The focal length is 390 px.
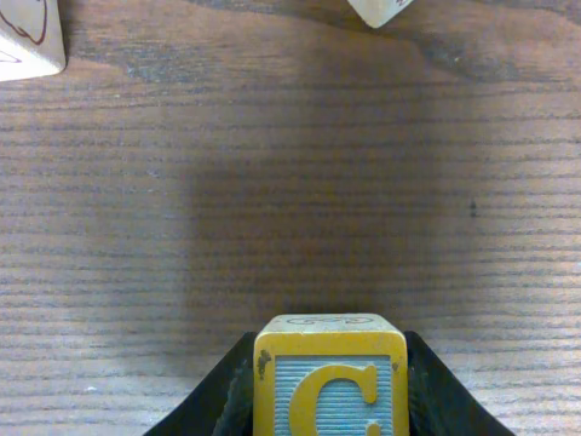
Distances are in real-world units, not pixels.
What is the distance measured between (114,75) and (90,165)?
2.5cm

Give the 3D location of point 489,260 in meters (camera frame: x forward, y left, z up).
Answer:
(0.108, -0.057, -0.012)

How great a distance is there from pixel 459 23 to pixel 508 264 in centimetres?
6.9

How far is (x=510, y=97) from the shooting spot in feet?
0.348

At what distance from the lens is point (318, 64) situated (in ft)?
0.350

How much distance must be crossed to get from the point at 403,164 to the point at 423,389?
6.1cm

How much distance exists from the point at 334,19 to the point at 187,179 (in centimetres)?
5.9

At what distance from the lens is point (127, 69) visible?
0.109 meters

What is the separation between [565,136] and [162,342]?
5.04 inches

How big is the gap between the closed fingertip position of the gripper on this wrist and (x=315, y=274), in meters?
0.023

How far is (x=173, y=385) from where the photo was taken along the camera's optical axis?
0.367 ft

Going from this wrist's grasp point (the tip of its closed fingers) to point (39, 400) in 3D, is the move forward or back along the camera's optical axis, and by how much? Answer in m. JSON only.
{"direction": "forward", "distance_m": 0.018}

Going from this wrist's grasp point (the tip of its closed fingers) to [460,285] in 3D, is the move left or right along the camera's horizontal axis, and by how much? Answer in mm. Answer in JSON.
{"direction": "right", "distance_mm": 41}

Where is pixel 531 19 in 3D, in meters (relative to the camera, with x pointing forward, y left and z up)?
(0.105, -0.068, 0.056)

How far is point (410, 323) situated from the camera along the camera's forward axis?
109 mm

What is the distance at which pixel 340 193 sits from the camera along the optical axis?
0.108 m

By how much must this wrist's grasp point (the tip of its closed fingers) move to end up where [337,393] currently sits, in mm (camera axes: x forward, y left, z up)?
(-22, -2, 1)

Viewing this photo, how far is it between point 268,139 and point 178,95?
0.088 ft

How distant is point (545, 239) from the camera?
0.107 metres

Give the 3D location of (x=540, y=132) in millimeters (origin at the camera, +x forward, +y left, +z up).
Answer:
(106, -71, 24)

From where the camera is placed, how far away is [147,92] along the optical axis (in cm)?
10.9

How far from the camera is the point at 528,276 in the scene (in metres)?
0.108
